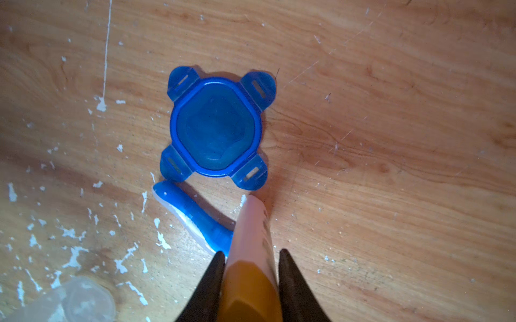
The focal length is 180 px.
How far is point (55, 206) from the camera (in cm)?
19.4
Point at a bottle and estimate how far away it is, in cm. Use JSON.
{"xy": [250, 296], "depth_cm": 6.4}
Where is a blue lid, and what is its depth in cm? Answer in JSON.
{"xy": [215, 121], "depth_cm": 16.9}
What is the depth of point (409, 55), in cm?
15.7
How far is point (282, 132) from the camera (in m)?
0.17
